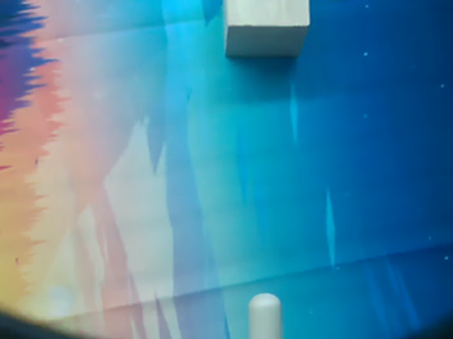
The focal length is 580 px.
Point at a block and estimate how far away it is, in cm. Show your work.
Position in the image: (265, 23)
Opposite edges: (225, 28), (308, 28)
Span in the image = 308 − 225 = 83 px
Physical span ≈ 5.9 cm
Depth = focal length × physical span ÷ span in the image = 580 × 5.9 ÷ 83 = 41.2 cm
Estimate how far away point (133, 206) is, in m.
0.445
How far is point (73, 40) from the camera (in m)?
0.455
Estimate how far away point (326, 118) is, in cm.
46.6
